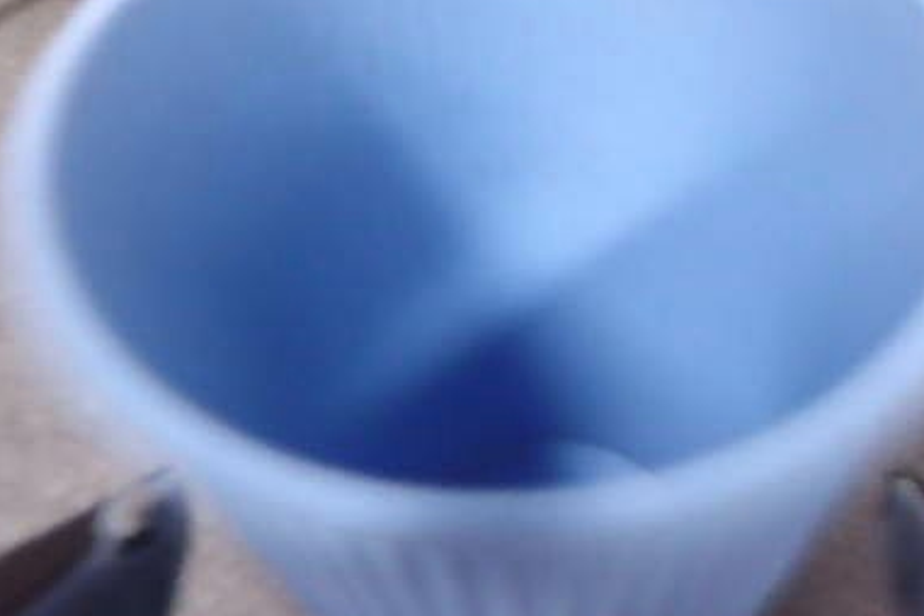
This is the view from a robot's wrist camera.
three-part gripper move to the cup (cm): left 0.1; up 2.9; forward 2.7
